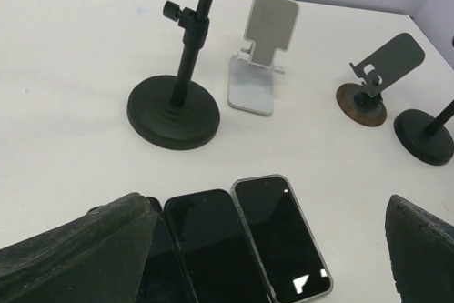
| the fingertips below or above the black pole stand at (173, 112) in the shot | Below |
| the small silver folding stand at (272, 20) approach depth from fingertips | 39 cm |
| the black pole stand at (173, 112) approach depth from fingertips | 26 cm |
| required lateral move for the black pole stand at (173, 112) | Left |
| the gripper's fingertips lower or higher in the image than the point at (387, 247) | Higher |
